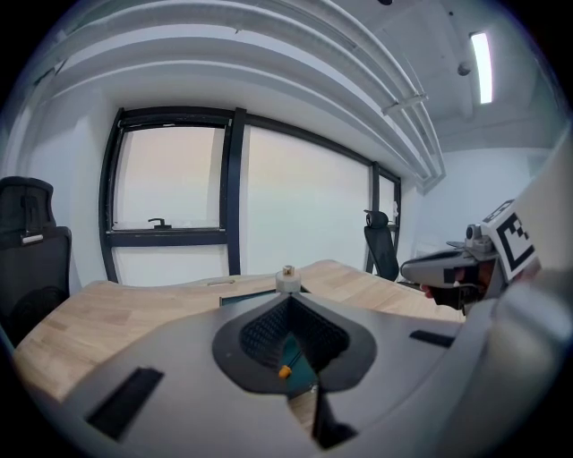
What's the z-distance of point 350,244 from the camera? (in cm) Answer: 147.2 cm
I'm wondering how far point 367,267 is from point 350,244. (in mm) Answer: 588 mm
